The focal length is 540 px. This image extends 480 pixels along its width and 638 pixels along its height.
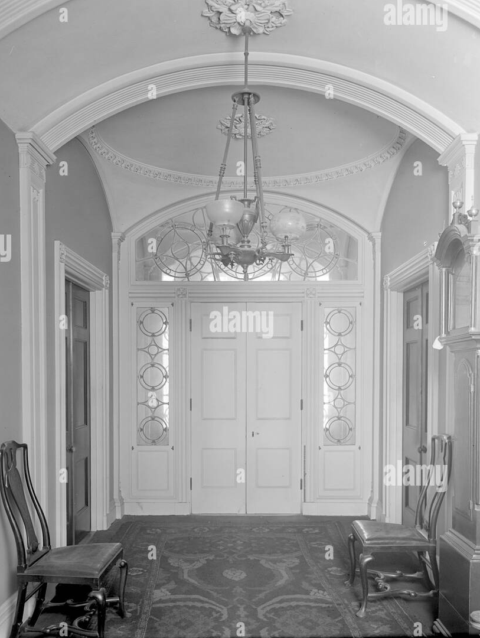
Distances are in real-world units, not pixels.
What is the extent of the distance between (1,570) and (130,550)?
1.59 metres

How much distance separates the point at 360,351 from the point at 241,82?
9.34 feet

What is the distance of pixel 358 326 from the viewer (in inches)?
203

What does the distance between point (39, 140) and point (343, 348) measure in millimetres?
3218

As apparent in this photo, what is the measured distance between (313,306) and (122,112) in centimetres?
237

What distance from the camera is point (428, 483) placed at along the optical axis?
10.5ft

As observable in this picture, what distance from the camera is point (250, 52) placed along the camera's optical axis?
2894 mm

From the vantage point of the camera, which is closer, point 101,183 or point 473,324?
point 473,324

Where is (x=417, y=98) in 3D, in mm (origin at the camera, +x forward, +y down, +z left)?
(2954, -1172, -948)

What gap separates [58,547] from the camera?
9.72 feet

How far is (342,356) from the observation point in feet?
16.9

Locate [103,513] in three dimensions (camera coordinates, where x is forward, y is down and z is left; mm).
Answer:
(4504, 1648, 1163)

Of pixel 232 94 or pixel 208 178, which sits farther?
pixel 208 178

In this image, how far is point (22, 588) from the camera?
256cm

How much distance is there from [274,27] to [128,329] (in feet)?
10.2

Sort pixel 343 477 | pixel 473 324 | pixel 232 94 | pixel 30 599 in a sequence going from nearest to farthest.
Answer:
pixel 473 324 < pixel 30 599 < pixel 232 94 < pixel 343 477

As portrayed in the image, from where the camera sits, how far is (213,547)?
161 inches

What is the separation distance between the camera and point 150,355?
16.8 feet

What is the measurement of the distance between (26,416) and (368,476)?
331 centimetres

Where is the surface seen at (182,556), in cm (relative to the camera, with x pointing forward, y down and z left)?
(390, 175, 43)

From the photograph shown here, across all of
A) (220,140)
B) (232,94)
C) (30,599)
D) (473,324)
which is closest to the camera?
(473,324)

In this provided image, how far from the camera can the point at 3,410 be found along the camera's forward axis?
2680 millimetres

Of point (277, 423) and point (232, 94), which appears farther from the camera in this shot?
point (277, 423)
